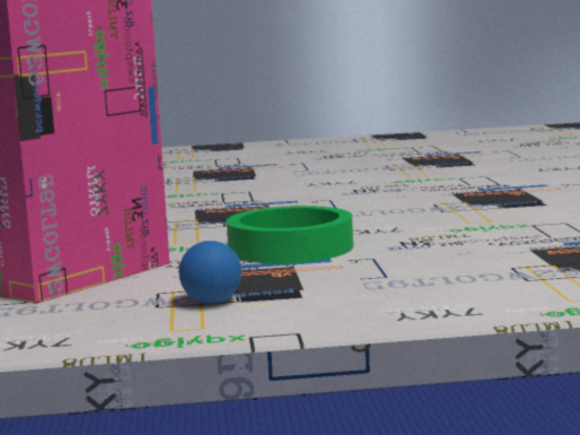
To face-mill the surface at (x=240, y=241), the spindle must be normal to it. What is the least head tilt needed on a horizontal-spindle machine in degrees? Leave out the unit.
0
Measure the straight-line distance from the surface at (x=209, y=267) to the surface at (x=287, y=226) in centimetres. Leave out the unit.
20
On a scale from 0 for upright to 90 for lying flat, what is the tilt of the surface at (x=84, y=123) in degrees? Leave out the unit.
0
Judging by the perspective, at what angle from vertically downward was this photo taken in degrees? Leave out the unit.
79
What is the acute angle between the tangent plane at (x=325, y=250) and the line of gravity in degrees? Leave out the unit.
0
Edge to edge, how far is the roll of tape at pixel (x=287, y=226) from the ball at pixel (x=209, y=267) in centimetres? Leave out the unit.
8
